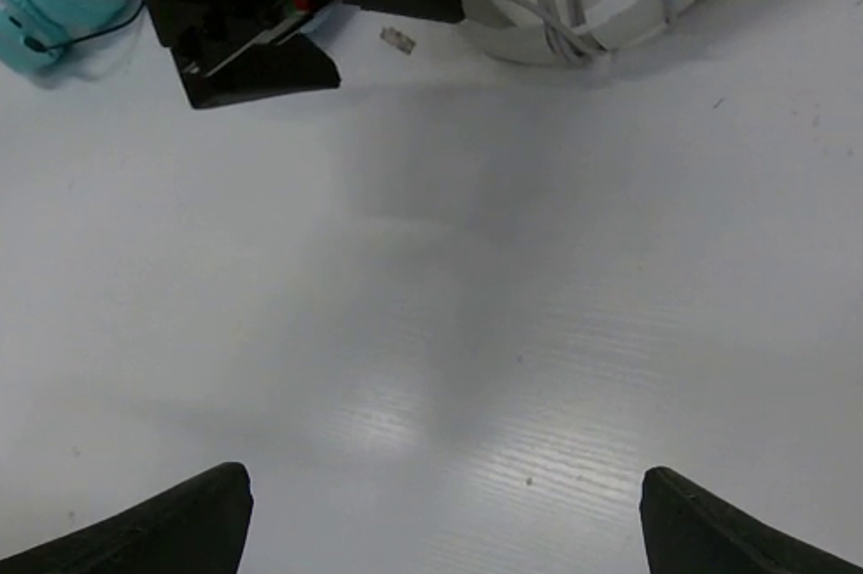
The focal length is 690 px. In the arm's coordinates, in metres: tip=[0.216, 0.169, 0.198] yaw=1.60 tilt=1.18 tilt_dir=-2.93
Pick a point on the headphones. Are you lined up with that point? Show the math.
Headphones: at (599, 16)
Where the gripper would land if lowered vertically: (617, 535)
Gap right in the image ≈ 0.014 m, ignoring height (the point only appears left of the landing spot because of the viewpoint)
Gap up in the image ≈ 0.242 m
Image right, in the arm's axes = (cos(yaw), sin(yaw)) = (cos(1.60), sin(1.60)) = (-0.029, 1.000)
Image up, in the arm's axes = (-sin(yaw), cos(yaw)) = (-1.000, -0.029)
Move = gap right * image right + gap up * image up = 0.014 * (-0.029, 1.000) + 0.242 * (-1.000, -0.029) = (-0.242, 0.007) m
Goal = tip + move = (0.216, 0.169) + (-0.242, 0.007) = (-0.026, 0.176) m
Distance to move = sqrt((-0.242)^2 + 0.007^2) = 0.242 m
Lined up (within 0.02 m)? 0.242 >= 0.02, so no
